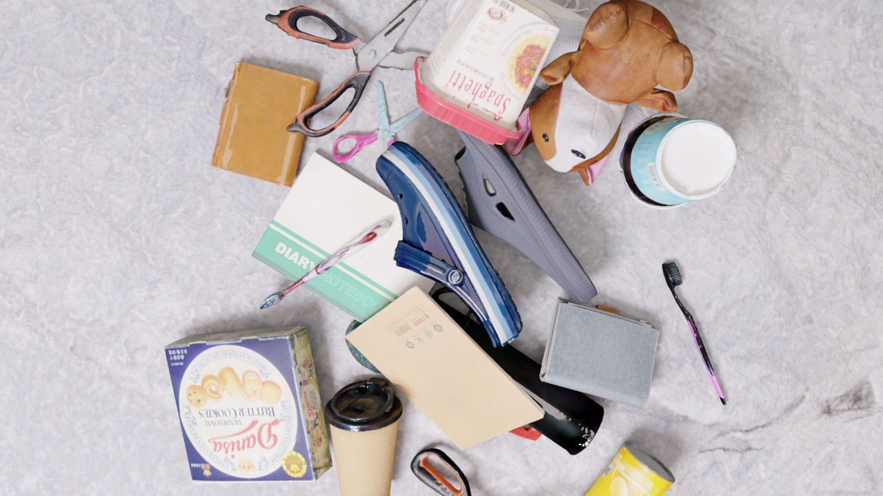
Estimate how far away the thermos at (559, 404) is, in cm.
74.9
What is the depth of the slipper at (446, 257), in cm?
70.3
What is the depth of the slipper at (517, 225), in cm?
70.9
